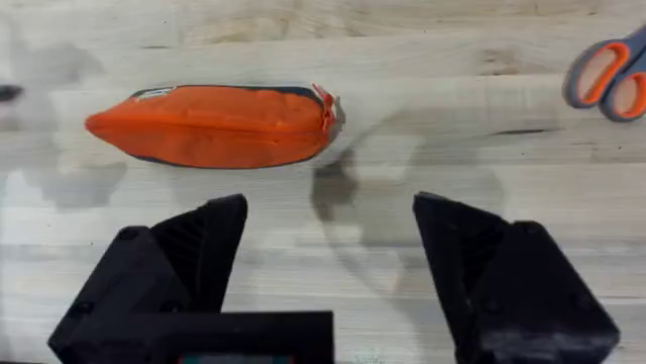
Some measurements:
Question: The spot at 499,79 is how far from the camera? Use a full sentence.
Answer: The distance between the lens and the spot at 499,79 is 37.6 cm.

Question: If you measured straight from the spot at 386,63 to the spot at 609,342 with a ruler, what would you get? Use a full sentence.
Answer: The spot at 609,342 lies at a distance from the spot at 386,63 of about 33.3 cm.

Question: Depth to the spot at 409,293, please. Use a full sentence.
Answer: In this image, the depth of the spot at 409,293 is roughly 40.1 cm.

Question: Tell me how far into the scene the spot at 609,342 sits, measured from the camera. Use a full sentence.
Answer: Along the camera's viewing axis, the spot at 609,342 is 9.7 cm out.

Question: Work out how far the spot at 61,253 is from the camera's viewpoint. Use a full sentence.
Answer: The depth of the spot at 61,253 is 44.5 cm.

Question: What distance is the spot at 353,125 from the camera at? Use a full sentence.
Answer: The range from the camera to the spot at 353,125 is 39.5 cm.

